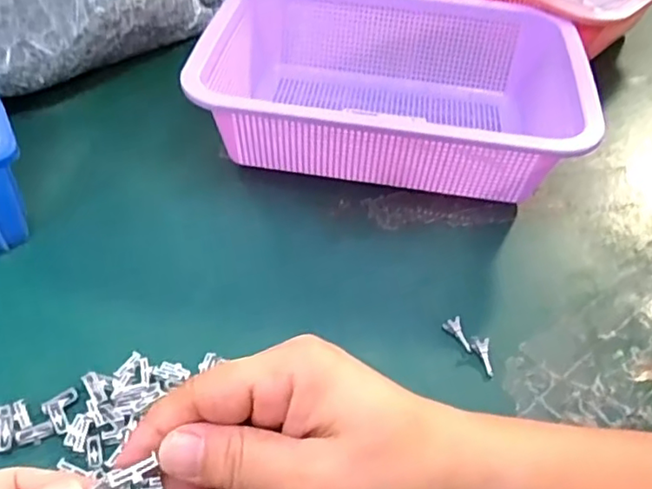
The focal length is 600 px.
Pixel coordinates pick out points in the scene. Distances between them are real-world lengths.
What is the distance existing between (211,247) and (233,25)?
177 millimetres

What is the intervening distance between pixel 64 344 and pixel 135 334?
0.120ft

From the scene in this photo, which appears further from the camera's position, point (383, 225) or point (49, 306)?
point (383, 225)

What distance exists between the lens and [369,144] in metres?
0.397

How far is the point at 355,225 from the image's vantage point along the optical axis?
398 mm

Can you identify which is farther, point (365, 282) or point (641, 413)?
point (365, 282)

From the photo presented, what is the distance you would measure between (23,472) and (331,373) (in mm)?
108

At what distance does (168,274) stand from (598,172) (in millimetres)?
316

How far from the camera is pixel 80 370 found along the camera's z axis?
310 millimetres

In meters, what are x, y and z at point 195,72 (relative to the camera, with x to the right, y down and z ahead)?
(-0.083, -0.110, 0.385)

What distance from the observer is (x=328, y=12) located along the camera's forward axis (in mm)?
502

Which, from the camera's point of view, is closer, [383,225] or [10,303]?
[10,303]

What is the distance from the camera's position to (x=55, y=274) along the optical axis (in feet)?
1.172

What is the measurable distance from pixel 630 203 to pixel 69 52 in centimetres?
42.3

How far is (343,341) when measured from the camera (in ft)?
1.111

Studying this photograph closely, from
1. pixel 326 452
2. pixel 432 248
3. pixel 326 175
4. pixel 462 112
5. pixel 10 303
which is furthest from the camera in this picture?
pixel 462 112

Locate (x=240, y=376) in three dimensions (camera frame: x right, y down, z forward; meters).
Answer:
(-0.029, 0.045, 0.205)

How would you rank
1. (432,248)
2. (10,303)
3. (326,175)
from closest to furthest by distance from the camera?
(10,303) → (432,248) → (326,175)

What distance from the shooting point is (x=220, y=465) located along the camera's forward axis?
199 mm

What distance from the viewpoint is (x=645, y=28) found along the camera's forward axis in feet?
1.952

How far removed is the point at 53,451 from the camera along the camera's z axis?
0.281 m

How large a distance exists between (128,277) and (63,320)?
0.144ft

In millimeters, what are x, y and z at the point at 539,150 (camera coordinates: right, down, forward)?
(128, -56, 362)
